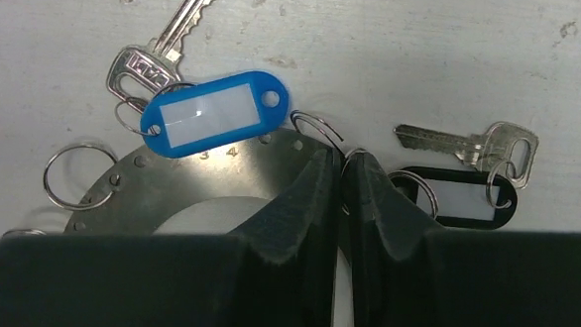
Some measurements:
(1) Seen from the reverse side of a transparent slide of this photo, which side of the black key tag near x=461, y=200 is the blue key tag near x=215, y=111 on: right or left?
Solution: right
(2) If the box drawn around the blue key tag near x=215, y=111 is expanded until it covers the black key tag near x=461, y=200 too, which vertical edge of the box stays where it was, the left or right one?
Solution: left
(3) If you cut the photo in half but wanted to keep the silver key near x=162, y=53, which half would you throw away, right or left?
Solution: right
